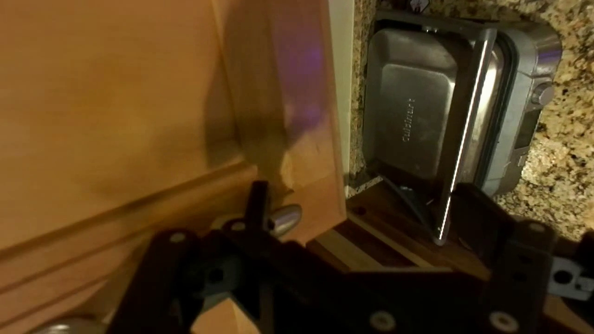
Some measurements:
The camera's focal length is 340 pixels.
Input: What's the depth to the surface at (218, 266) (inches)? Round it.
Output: 4 in.
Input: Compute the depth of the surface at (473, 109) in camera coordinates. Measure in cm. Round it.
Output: It's roughly 44 cm from the lens.
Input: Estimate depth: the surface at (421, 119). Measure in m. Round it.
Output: Approximately 0.56 m.
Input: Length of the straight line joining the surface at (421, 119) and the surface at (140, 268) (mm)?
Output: Approximately 532 mm.
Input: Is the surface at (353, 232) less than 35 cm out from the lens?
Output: No.
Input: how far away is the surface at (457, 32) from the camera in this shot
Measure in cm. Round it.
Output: Maybe 44 cm.
